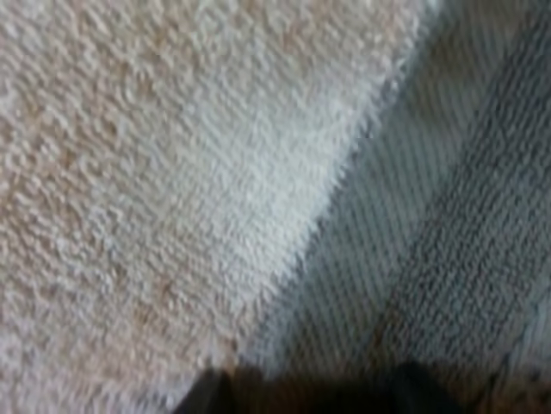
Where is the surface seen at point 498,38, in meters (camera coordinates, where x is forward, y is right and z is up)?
(0.082, 0.033, 0.028)

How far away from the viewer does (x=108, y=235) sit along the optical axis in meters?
0.079

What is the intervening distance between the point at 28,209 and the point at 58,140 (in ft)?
0.036

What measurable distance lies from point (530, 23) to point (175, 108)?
0.056 meters

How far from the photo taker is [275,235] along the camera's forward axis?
0.273 ft

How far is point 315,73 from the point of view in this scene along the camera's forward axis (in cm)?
8.0

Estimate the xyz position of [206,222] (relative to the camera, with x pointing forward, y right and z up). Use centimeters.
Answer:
(8.0, -1.2, -0.1)

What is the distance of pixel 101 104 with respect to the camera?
7.7cm

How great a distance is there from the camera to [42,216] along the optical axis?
3.03 inches

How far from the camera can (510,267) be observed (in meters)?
0.092

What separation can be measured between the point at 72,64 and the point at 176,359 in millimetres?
48

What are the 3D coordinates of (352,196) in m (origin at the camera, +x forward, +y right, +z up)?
(0.090, 0.011, 0.003)

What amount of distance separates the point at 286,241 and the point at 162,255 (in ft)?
0.064

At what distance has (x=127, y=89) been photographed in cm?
7.7

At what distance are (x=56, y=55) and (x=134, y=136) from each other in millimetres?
16

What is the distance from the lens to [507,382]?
3.71 inches

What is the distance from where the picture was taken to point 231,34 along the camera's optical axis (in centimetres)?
7.8

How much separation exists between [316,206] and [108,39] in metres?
0.040
